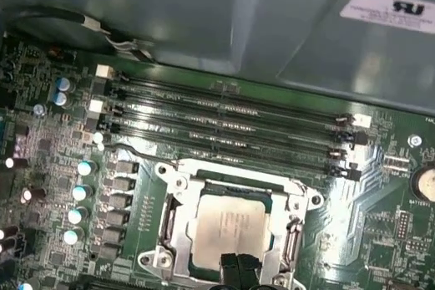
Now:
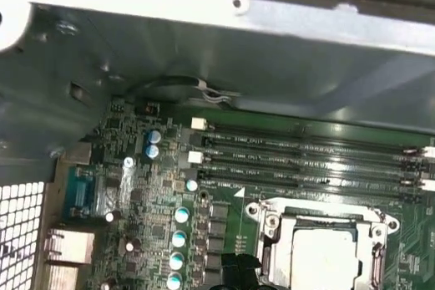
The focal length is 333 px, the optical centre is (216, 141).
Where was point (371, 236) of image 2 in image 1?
[288, 210]
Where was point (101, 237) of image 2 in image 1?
[2, 183]
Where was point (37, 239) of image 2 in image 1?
out of view
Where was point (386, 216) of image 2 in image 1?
[309, 190]
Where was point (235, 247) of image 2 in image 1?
[142, 208]
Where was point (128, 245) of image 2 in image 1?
[26, 193]
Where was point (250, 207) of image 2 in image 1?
[161, 167]
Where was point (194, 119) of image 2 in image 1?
[99, 66]
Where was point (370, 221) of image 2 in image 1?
[289, 193]
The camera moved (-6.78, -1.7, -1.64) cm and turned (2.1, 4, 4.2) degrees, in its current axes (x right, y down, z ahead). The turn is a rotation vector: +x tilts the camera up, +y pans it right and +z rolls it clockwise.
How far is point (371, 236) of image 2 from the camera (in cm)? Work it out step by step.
Same point in image 1: (288, 210)
Lens distortion: small
Without the rotation = (288, 210) rotated by (-2.1, -4, -4.2) degrees = (270, 217)
Shift in x = 270 − 371 = -101 px
Pixels from centre = 270 − 216 = 54 px
Depth = (focal length × move right − pixels from centre × move ahead) / shift = (333 × (-6.78) − 54 × (-1.64)) / (-101) = (-2257.74 − (-88.56)) / (-101) = -2169.18 / (-101) = 21.5 cm
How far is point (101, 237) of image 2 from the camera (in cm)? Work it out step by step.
Same point in image 1: (2, 183)
Lens distortion: small
Without the rotation = (2, 183) rotated by (-2.1, -4, -4.2) degrees = (-30, 215)
Shift in x = -30 − 101 = -131 px
Pixels from centre = -30 − 216 = -246 px
Depth = (focal length × move right − pixels from centre × move ahead) / shift = (333 × (-6.78) − (-246) × (-1.64)) / (-131) = (-2257.74 − 403.44) / (-131) = -2661.18 / (-131) = 20.3 cm
